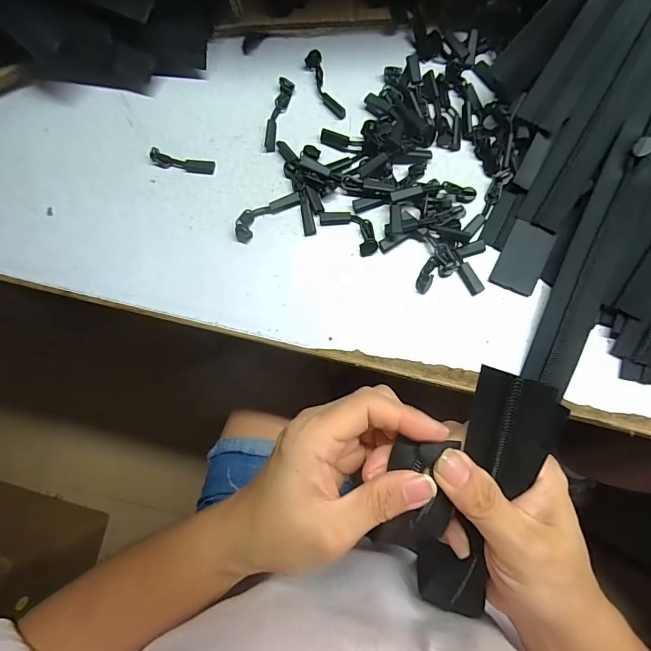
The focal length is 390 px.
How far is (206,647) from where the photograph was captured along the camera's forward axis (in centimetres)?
18.8

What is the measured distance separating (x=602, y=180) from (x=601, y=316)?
90 mm

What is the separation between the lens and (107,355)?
128.8 cm

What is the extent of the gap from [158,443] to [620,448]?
54.22 inches

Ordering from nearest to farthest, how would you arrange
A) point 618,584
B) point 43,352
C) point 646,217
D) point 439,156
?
point 646,217 → point 439,156 → point 618,584 → point 43,352

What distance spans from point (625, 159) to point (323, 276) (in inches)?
8.23

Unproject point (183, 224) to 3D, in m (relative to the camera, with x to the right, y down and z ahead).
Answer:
(-0.113, -0.081, 0.314)

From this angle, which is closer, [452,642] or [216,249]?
[452,642]

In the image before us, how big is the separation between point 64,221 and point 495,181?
0.344m

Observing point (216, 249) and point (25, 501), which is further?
point (25, 501)

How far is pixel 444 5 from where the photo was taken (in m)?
0.308

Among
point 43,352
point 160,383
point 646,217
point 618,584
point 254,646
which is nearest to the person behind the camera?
point 254,646

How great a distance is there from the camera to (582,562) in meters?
0.180

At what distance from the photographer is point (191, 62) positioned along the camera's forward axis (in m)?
0.322

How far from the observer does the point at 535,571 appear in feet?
0.550

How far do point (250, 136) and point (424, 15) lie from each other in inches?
6.53

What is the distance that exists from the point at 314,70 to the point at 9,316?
114.0 cm

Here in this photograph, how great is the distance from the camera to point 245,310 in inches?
11.70

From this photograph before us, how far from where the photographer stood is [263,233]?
1.008ft

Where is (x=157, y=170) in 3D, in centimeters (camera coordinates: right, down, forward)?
(-14.0, -12.9, 32.6)

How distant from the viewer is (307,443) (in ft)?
0.574

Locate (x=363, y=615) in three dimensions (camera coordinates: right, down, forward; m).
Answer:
(0.020, 0.153, 0.206)

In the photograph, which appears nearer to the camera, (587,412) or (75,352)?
(587,412)
